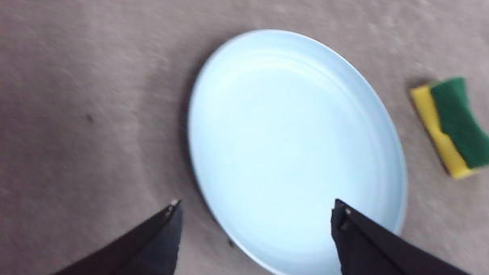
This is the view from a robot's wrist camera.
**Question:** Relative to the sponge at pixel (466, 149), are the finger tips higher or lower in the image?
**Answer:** The finger tips are lower in the image.

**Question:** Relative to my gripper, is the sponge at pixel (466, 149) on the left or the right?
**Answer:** For the sponge at pixel (466, 149), it's right.

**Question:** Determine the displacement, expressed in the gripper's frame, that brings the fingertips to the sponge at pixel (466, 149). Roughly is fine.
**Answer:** The gripper should go 8 in right, 3 in down and 9 in forward.

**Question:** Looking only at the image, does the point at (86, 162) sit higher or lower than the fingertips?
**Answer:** The point at (86, 162) is higher in the image.

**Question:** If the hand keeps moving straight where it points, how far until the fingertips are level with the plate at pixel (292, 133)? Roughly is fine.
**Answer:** 7 in forward.

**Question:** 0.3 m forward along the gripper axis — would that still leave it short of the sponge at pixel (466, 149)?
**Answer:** no

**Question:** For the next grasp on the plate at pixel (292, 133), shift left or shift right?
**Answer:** Going by the photo, right.

